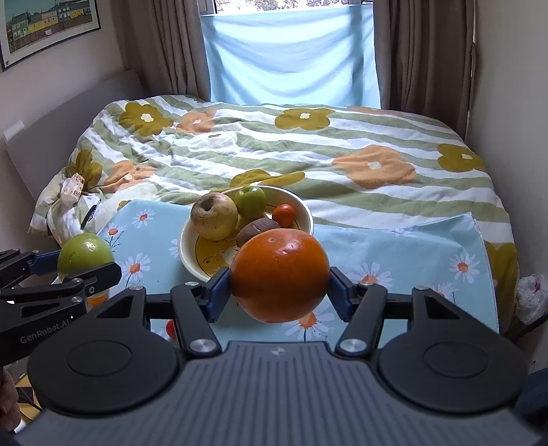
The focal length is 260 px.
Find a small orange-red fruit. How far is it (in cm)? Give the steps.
Pixel: (284, 214)
Endpoints: (272, 216), (295, 216)
Size in the image = 295 − 272 = 23 px
Actual size ≈ 3.5 cm
Distance from the camera = focal length × actual size ÷ size in the image = 260 × 3.5 ÷ 23 = 39.6 cm
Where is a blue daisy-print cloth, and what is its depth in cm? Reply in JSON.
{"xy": [394, 250], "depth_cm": 34.4}
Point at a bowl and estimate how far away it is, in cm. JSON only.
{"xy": [187, 250], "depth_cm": 35.9}
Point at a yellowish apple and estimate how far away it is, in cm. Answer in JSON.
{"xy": [214, 214], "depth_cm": 35.3}
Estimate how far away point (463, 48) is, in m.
0.84
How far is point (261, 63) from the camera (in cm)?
145.0
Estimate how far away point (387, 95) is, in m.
1.27
